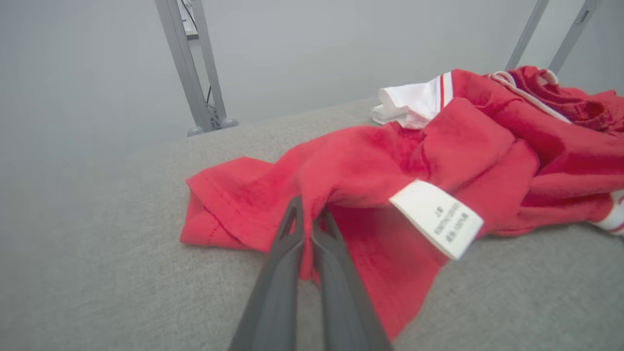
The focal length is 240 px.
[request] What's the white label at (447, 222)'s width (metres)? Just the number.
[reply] 0.033
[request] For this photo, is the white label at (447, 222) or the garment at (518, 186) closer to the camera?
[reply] white label
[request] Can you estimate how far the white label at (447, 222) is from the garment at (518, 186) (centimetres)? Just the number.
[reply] 8.4
